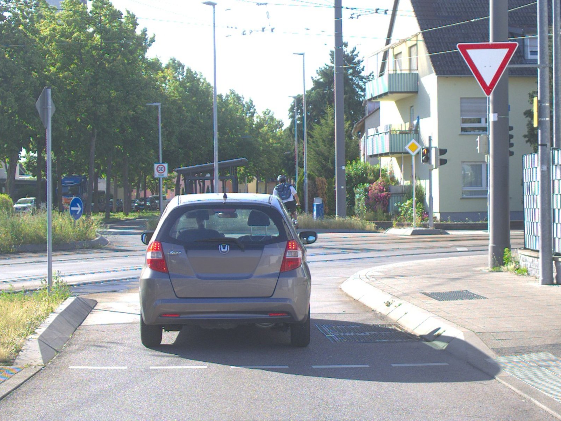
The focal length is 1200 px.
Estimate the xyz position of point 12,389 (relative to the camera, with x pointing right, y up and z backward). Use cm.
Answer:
(-209, -138, -933)

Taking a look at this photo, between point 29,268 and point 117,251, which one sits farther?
point 117,251

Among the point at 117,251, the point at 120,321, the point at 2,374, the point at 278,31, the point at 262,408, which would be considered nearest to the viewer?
the point at 262,408

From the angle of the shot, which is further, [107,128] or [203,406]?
[107,128]

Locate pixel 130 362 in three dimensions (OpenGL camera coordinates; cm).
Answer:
(-136, -138, -1096)

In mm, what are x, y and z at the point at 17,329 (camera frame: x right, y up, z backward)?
(-2707, -1218, -12356)

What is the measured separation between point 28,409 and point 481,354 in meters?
4.39

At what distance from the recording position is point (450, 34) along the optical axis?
5348 cm

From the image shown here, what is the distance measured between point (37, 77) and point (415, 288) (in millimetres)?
45400

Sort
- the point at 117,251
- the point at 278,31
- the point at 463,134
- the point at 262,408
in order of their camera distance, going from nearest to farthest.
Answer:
the point at 262,408
the point at 117,251
the point at 278,31
the point at 463,134

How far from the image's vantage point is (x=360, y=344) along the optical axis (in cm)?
1241

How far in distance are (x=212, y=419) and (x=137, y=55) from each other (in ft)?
197

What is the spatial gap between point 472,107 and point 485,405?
145 ft

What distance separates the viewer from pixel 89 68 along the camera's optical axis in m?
74.3

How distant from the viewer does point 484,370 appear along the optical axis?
34.2ft

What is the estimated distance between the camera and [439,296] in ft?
52.6

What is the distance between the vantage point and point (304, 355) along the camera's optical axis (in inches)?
451

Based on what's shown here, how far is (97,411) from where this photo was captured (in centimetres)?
850

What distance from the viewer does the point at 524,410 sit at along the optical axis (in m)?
8.64

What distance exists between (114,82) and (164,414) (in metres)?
59.4

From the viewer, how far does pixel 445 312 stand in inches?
547

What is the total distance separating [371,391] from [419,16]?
158 ft

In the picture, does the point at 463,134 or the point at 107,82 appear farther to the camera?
the point at 107,82
